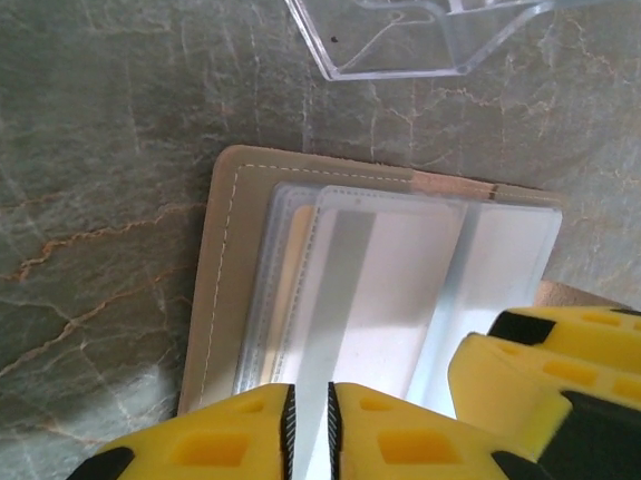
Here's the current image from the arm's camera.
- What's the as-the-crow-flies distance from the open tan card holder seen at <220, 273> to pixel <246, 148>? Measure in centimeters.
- around 2.7 cm
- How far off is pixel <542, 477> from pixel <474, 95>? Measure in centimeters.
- around 10.5 cm
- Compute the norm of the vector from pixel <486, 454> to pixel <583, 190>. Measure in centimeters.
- around 18.0 cm
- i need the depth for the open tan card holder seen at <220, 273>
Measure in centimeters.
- around 9.3 cm
